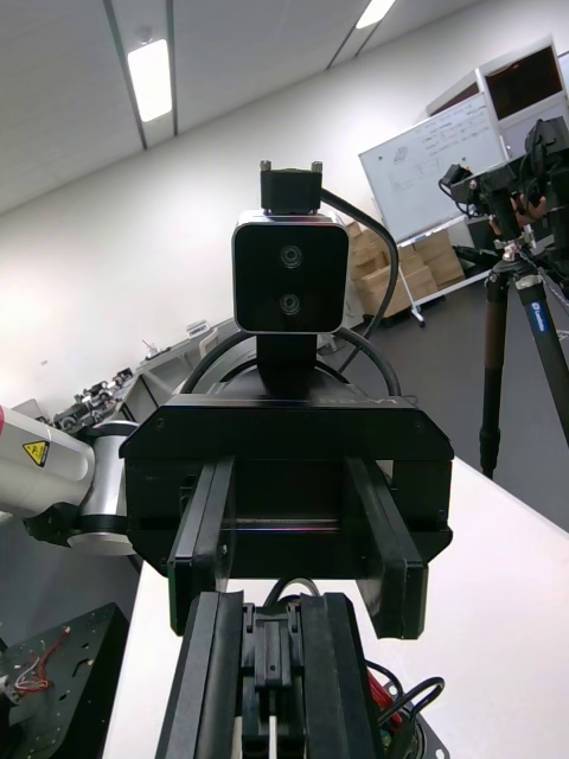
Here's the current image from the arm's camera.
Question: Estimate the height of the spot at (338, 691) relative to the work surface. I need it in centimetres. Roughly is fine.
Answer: 45 centimetres

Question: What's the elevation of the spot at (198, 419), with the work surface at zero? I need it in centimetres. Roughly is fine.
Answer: 48 centimetres

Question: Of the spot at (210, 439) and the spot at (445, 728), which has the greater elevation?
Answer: The spot at (210, 439)

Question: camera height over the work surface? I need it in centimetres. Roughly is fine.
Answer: 52 centimetres

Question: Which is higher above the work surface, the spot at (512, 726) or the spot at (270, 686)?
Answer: The spot at (270, 686)

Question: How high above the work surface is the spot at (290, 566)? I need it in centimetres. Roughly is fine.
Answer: 42 centimetres

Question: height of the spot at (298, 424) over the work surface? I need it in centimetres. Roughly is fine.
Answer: 47 centimetres

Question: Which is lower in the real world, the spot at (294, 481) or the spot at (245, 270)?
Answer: The spot at (294, 481)

